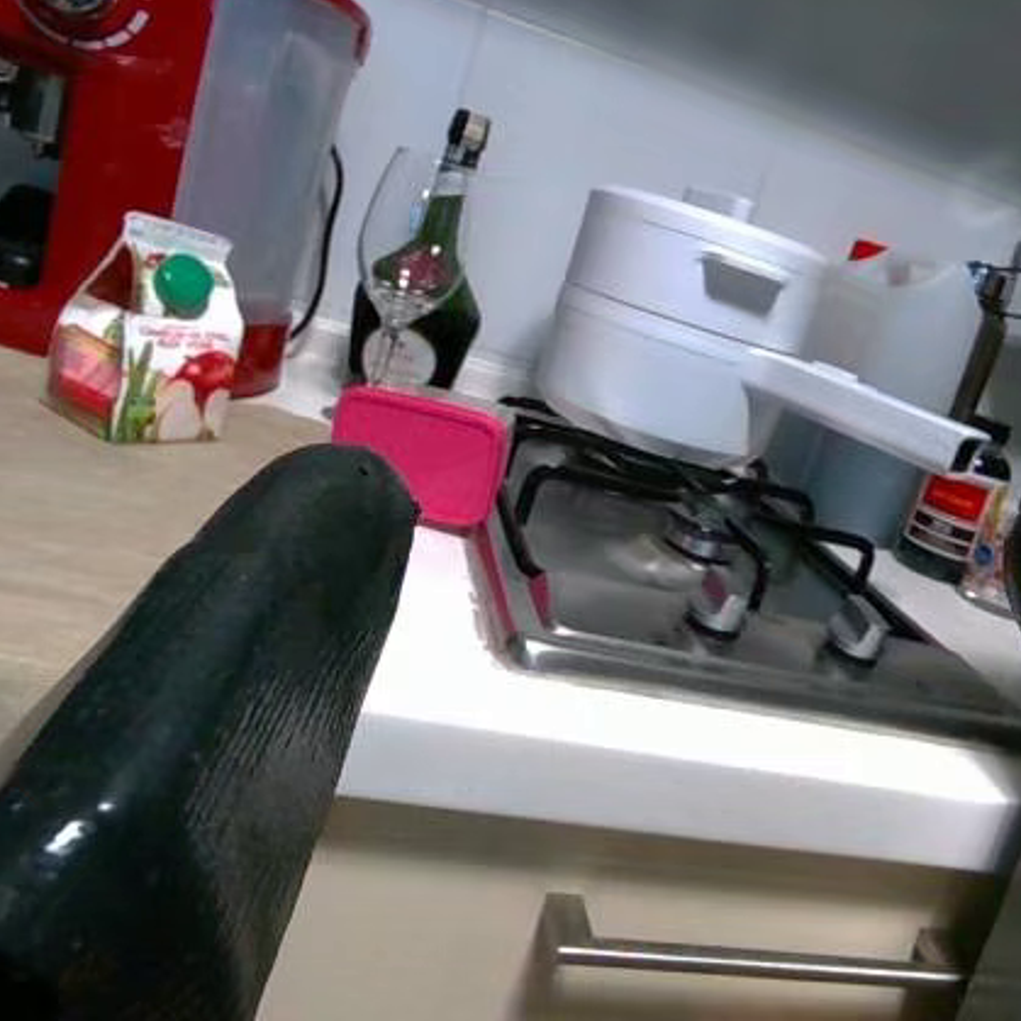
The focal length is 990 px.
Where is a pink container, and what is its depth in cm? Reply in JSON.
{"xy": [444, 447], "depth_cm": 53.2}
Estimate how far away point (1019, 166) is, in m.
1.005
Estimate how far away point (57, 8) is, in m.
0.562
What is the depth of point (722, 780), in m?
0.387
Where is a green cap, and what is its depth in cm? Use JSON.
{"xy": [186, 283], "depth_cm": 52.6}
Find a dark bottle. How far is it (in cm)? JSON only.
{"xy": [434, 344], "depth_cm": 77.1}
